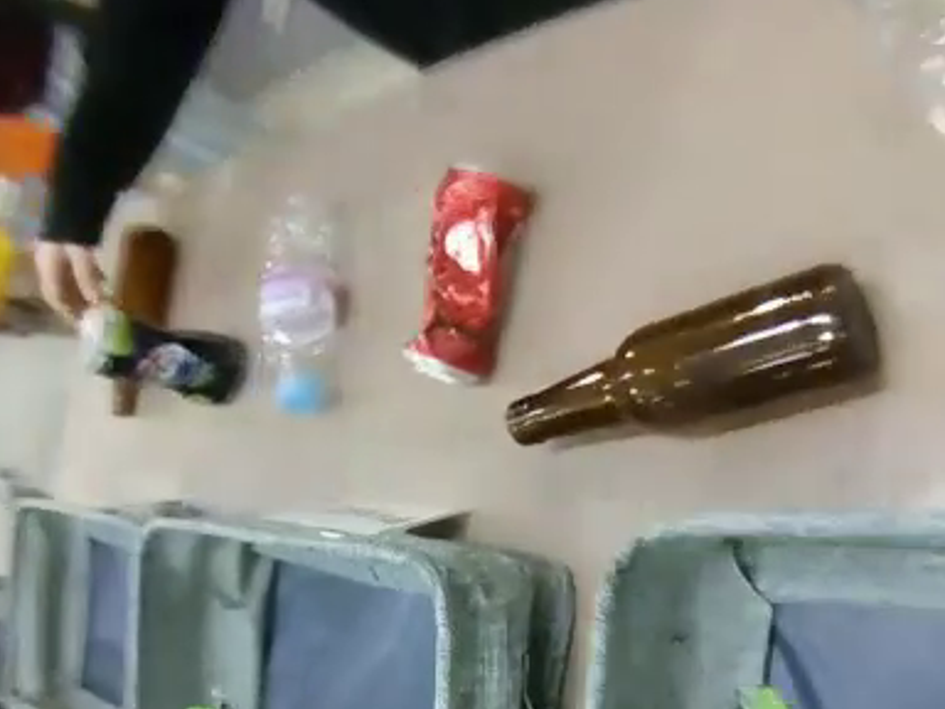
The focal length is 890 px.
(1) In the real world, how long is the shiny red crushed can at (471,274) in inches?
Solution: approx. 4.9 in
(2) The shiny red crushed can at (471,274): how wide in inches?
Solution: approx. 2.1 in
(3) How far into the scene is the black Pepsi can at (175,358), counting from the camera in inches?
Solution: approx. 27.3 in
